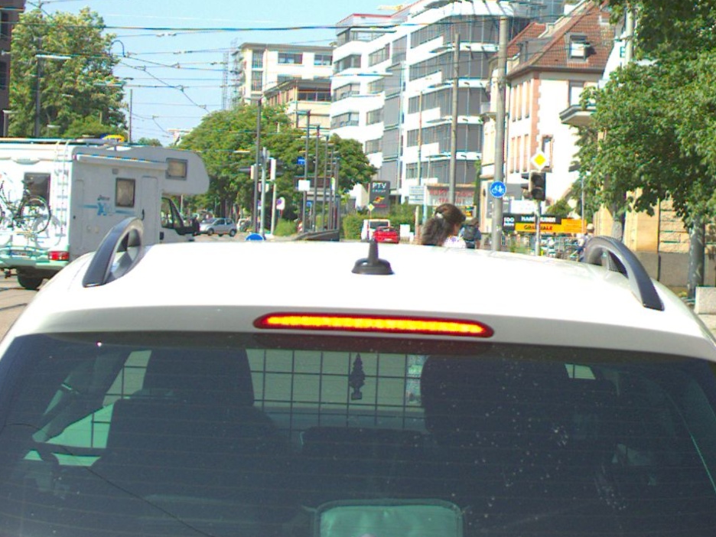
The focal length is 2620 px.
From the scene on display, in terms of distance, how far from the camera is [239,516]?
374 centimetres

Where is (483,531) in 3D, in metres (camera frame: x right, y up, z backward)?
(0.18, -0.37, -3.71)

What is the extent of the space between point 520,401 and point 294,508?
14.6 inches

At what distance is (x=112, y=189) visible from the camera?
51.4m

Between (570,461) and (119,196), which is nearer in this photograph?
(570,461)

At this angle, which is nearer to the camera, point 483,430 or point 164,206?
point 483,430

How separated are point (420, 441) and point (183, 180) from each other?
4965cm

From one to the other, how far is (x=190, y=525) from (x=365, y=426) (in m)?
0.29

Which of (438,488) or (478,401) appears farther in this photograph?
(478,401)

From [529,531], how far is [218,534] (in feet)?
1.44

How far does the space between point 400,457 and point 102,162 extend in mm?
47655

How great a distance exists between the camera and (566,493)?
12.5 feet

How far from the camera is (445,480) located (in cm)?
372

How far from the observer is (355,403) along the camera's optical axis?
3942 millimetres

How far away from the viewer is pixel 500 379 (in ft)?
12.8

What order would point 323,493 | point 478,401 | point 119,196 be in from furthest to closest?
point 119,196, point 478,401, point 323,493

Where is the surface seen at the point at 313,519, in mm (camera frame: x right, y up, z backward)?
(-66, -366, -3863)

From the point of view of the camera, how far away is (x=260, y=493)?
12.1 feet

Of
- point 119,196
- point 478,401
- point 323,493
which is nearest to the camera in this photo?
point 323,493

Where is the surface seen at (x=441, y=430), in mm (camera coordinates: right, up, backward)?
(121, -232, -3775)

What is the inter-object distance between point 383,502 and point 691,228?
55.5m

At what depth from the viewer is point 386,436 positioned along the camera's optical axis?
3.74 metres

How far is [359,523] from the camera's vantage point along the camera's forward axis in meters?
3.82
